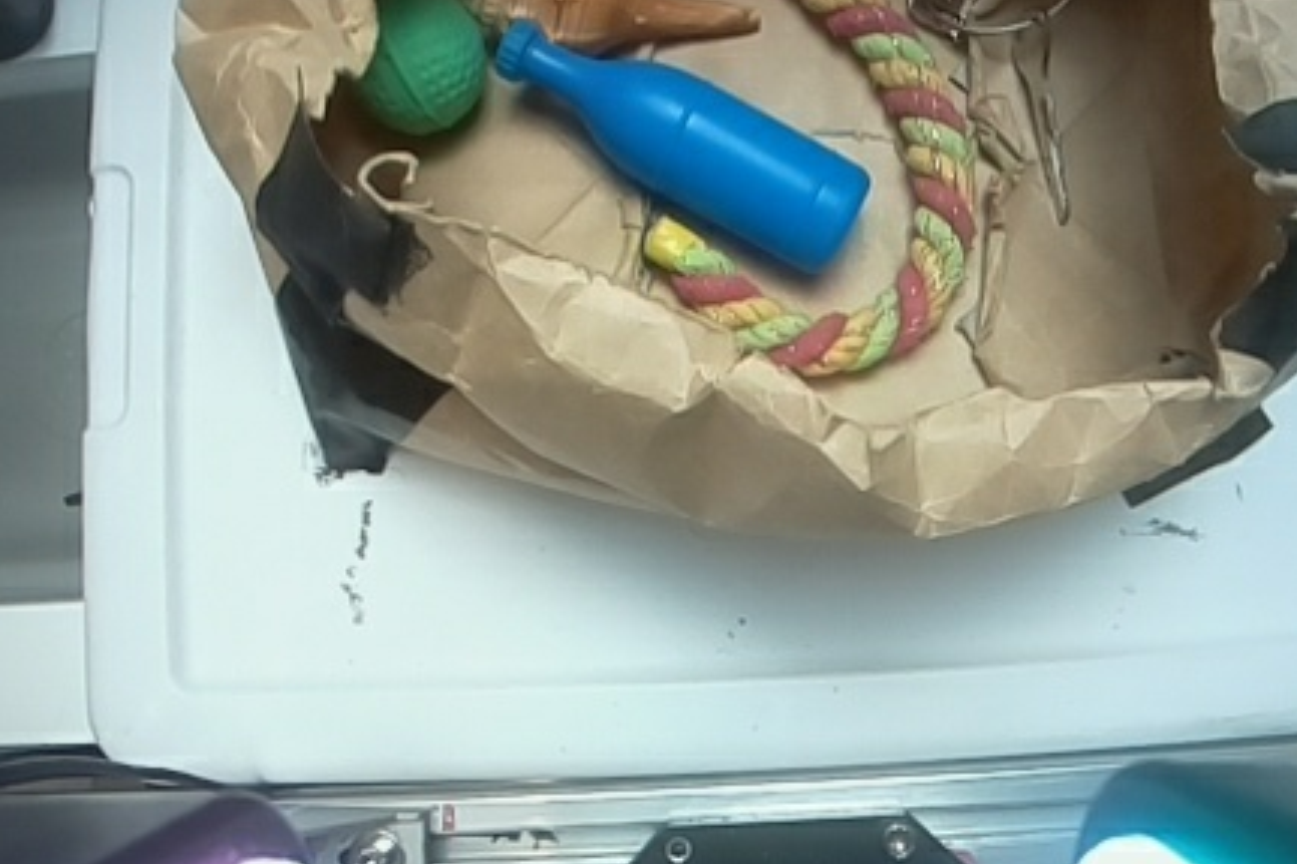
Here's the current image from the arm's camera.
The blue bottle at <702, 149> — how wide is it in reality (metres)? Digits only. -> 0.034
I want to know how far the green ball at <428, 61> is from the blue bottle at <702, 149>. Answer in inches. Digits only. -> 3.1
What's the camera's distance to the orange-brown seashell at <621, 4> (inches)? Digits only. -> 11.2
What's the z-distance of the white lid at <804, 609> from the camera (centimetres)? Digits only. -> 29.6
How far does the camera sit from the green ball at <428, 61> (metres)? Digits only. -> 0.269
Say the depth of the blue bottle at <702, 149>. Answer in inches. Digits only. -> 10.7
